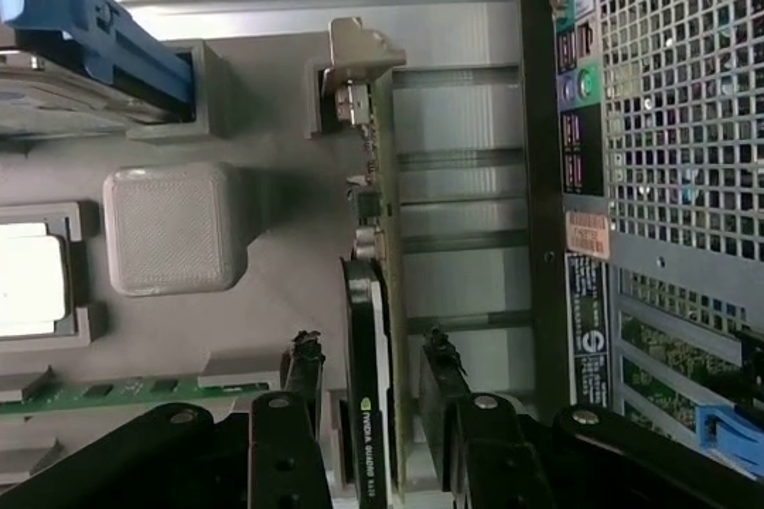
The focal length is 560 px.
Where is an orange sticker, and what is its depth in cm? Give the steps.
Location: (585, 229)
Opposite edges: (587, 214), (587, 255)
Size in the image = 255 − 214 = 41 px
True size ≈ 1.7 cm
Depth = focal length × true size / size in the image = 560 × 1.7 / 41 = 23.2 cm
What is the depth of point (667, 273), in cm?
17.8
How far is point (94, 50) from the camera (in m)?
0.127
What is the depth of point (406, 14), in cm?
26.6
